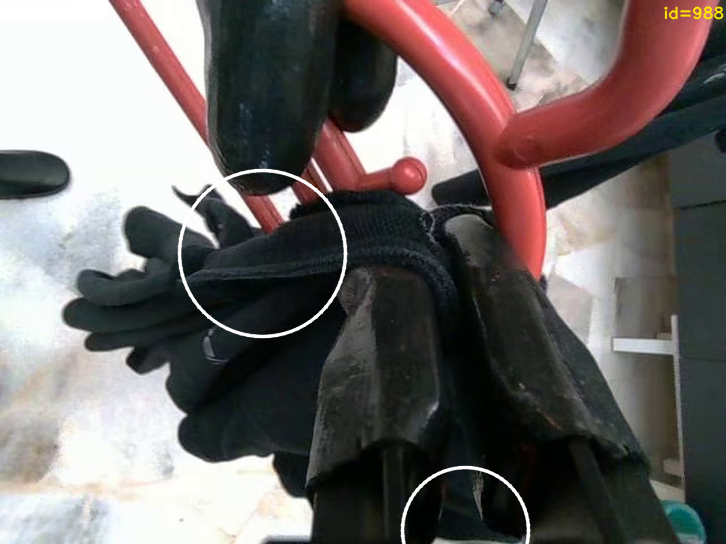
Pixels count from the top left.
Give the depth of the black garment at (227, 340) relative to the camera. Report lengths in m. From the look of it, the black garment at (227, 340) is 0.139 m from the camera.
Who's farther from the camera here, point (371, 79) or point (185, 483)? Comparing point (371, 79) with point (185, 483), the object at greater depth is point (185, 483).
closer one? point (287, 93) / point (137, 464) Of point (287, 93) and point (137, 464), the one in front from the camera's view is point (287, 93).
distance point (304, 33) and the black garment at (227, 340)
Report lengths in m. Going straight from point (304, 33) to the black garment at (227, 340) covers 0.093 m.
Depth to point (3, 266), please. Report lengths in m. Point (3, 266) lies at roughly 0.646 m from the camera.
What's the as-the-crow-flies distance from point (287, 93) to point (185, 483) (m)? The straight-line distance between point (287, 93) and point (185, 483) is 0.814 m.
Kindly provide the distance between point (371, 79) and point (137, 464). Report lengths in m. Measured point to point, point (371, 79) and point (137, 464) are 0.789 m apart.
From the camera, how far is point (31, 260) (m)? The camera sees point (31, 260) at a depth of 0.660 m.
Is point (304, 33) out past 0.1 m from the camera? No.
